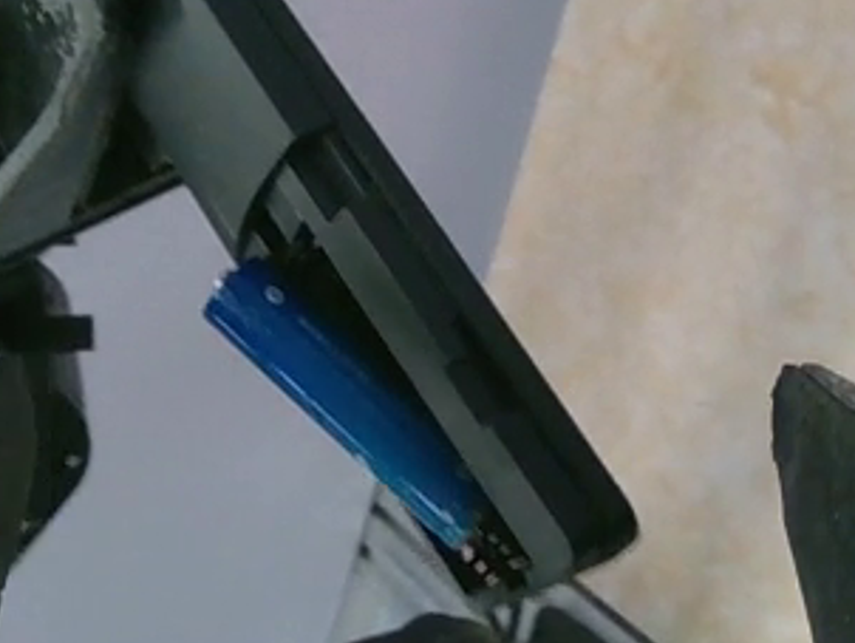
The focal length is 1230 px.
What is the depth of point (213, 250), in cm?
74.1
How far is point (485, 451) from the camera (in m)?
0.13
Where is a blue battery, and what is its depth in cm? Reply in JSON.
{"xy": [369, 417], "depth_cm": 14.0}
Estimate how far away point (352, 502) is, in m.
0.82
